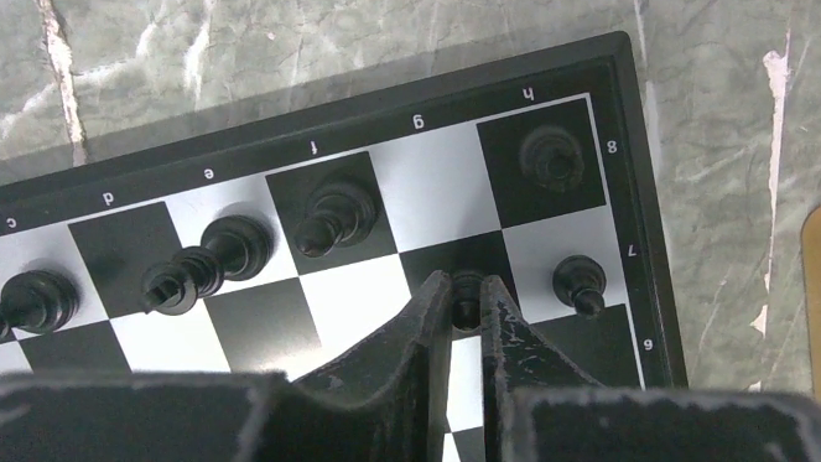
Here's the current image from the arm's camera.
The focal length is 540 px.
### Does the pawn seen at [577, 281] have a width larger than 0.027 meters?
No

